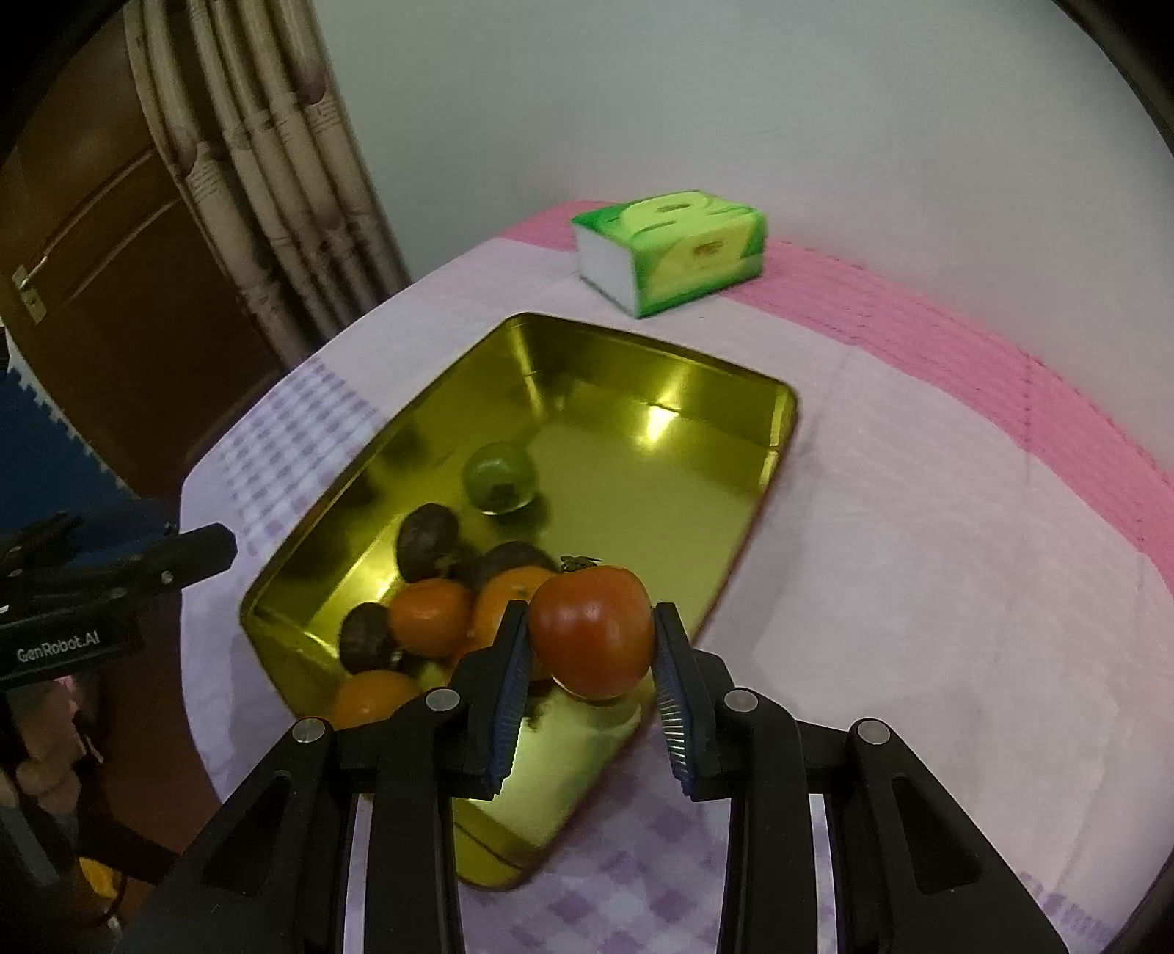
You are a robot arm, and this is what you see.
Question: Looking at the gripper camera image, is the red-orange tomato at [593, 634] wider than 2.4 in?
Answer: Nope

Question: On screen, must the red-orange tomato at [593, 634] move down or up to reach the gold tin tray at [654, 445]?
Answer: Up

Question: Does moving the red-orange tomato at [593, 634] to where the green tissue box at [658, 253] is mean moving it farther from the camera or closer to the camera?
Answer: Farther

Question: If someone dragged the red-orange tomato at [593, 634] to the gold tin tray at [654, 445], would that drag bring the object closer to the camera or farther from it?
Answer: Farther

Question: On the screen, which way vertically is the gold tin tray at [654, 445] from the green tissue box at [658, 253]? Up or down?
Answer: Down

